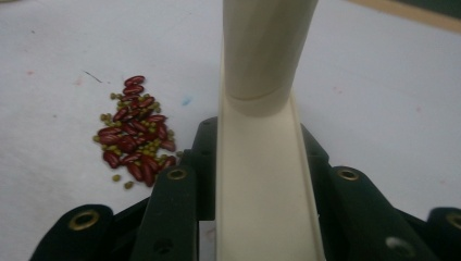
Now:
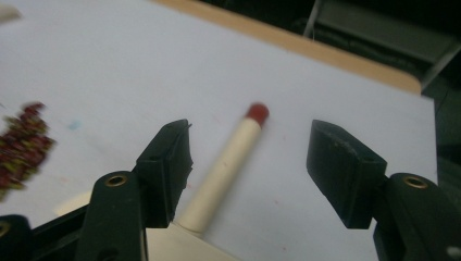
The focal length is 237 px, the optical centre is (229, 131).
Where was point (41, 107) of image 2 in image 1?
[145, 81]
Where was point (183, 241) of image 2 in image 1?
hidden
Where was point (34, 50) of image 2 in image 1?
[109, 18]
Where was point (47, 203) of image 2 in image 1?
hidden
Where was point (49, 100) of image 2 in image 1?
[151, 73]
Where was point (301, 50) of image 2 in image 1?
[386, 13]
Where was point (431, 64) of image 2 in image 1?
out of view
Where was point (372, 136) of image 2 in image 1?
out of view
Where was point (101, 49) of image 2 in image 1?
[180, 15]
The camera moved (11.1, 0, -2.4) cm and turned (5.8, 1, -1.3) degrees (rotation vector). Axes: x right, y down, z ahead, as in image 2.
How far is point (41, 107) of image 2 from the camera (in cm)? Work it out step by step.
In image 1: (145, 81)
Lens distortion: small
With the camera's turn undone = (145, 81) rotated by (-5.8, -1, 1.3) degrees = (143, 103)
Parallax in x = 143 - 41 = 102 px
Pixels from centre = 143 - 229 = -86 px
Depth = (focal length · move right - pixels from centre · move ahead) / parallax = (237 · 11.1 - (-86) · (-2.4)) / 102 = (2630.7 - 206.4) / 102 = 2424.3 / 102 = 23.8 cm
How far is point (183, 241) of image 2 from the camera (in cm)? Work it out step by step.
In image 1: hidden, so can't triangulate
Depth ≈ 16.3 cm
